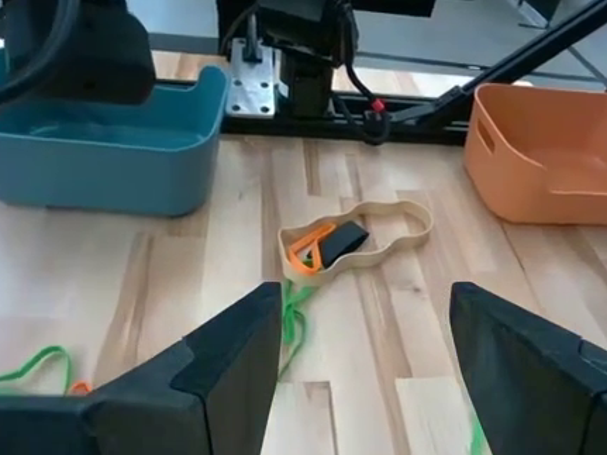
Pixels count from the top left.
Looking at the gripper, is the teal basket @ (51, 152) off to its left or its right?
left
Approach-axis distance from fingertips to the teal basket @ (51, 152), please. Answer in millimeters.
217
